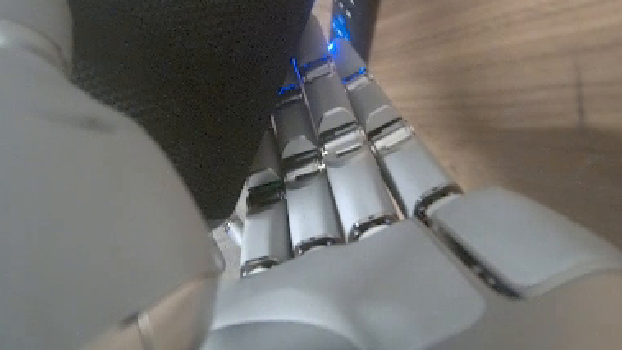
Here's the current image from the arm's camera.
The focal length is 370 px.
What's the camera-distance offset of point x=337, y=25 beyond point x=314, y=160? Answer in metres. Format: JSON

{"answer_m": 0.196}

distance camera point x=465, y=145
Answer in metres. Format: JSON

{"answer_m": 0.245}

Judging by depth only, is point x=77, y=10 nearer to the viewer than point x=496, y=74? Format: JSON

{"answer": true}

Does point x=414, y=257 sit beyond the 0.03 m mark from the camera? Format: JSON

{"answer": true}

